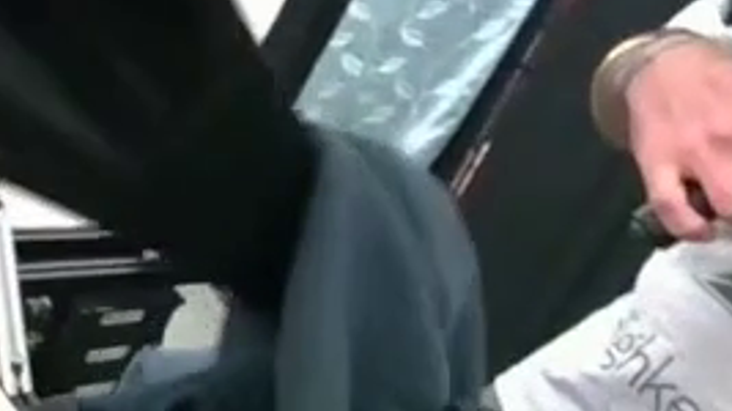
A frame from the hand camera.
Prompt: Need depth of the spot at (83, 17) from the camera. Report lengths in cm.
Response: 10.2

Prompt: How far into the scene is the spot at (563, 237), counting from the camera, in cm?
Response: 248.4

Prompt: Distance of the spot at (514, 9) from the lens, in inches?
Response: 89.0

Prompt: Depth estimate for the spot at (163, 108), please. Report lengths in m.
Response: 0.108

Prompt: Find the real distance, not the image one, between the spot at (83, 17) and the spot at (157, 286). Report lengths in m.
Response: 0.736

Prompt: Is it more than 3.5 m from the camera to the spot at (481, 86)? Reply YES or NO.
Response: NO

